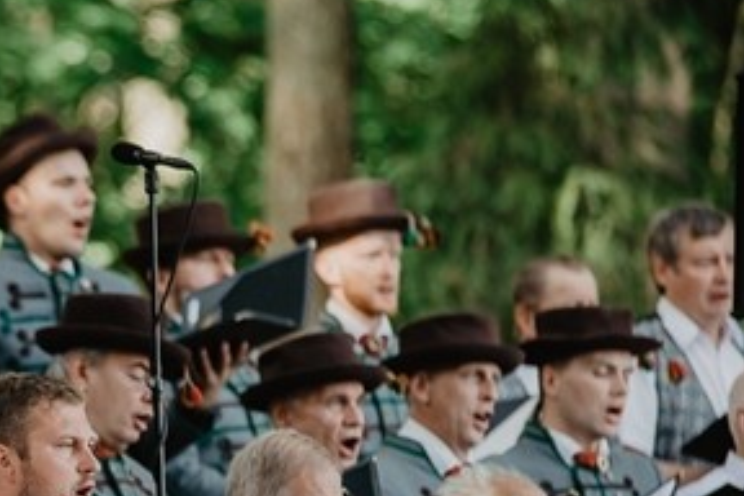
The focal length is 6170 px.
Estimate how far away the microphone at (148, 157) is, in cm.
1240.2
